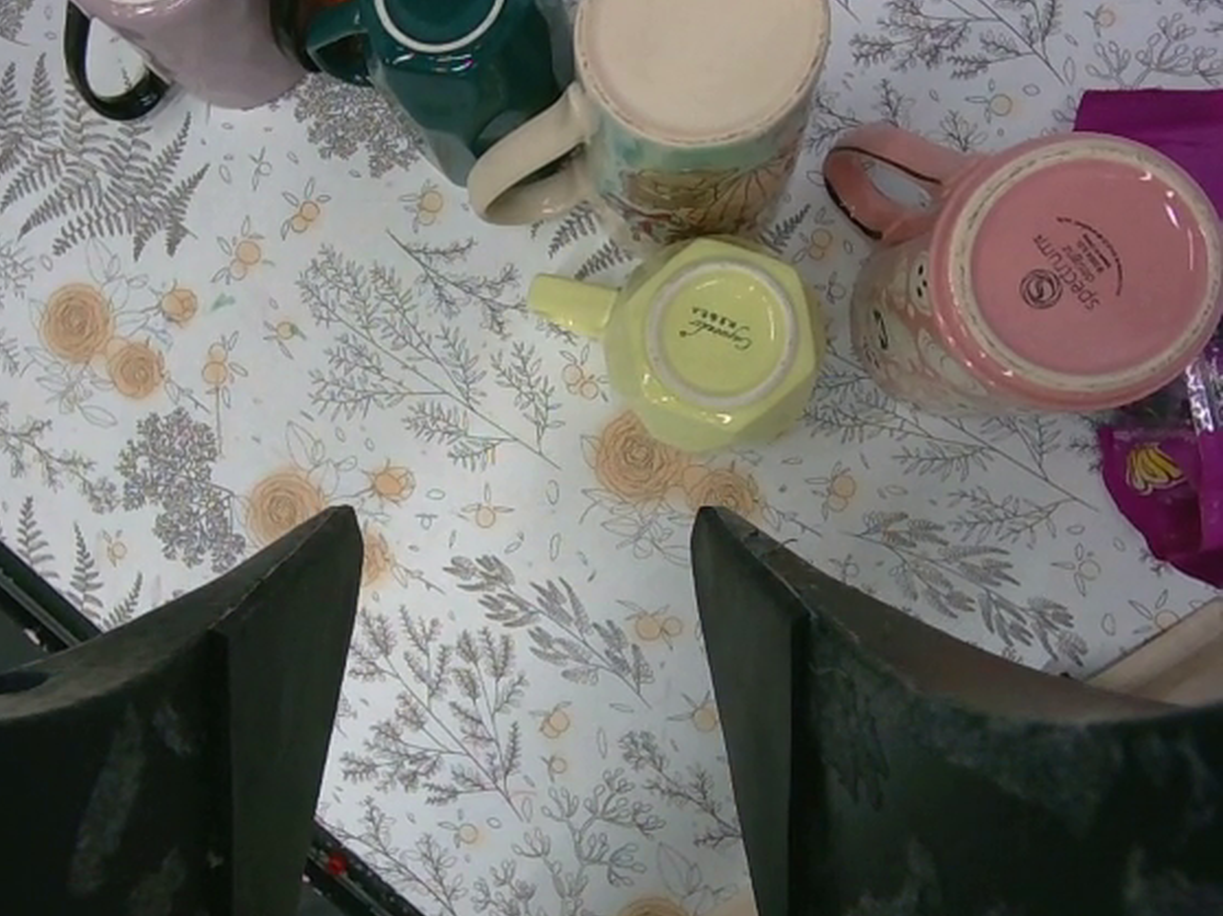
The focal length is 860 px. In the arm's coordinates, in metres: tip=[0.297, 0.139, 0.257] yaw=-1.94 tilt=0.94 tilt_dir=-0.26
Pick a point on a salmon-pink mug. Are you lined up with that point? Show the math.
Salmon-pink mug: pixel (1050, 279)
Where the gripper would land if lowered vertically: (605, 494)
Gap right in the image ≈ 0.144 m
Gap up in the image ≈ 0.068 m
Image right, in the arm's axes = (cos(yaw), sin(yaw)) = (cos(-1.94), sin(-1.94)) = (-0.361, -0.933)
Image up, in the arm's axes = (-sin(yaw), cos(yaw)) = (0.933, -0.361)
Move = gap right × image right + gap up × image up = 0.144 × (-0.361, -0.933) + 0.068 × (0.933, -0.361) = (0.011, -0.159) m
Target = tip + move = (0.297, 0.139) + (0.011, -0.159) = (0.308, -0.020) m
Length of the move = √(0.011² + (-0.159)²) = 0.159 m
Lined up (within 0.02 m)? 0.159 ≥ 0.02, so no
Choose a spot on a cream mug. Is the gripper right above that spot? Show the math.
Cream mug: pixel (704, 14)
Where the gripper would land if lowered vertically: (605, 494)
Gap right in the image ≈ 0.040 m
Gap up in the image ≈ 0.144 m
Image right, in the arm's axes = (cos(yaw), sin(yaw)) = (cos(-1.94), sin(-1.94)) = (-0.361, -0.933)
Image up, in the arm's axes = (-sin(yaw), cos(yaw)) = (0.933, -0.361)
Move = gap right × image right + gap up × image up = 0.040 × (-0.361, -0.933) + 0.144 × (0.933, -0.361) = (0.120, -0.089) m
Target = tip + move = (0.297, 0.139) + (0.120, -0.089) = (0.417, 0.050) m
Length of the move = √(0.120² + (-0.089)²) = 0.149 m
Lined up (within 0.02 m)? 0.149 ≥ 0.02, so no
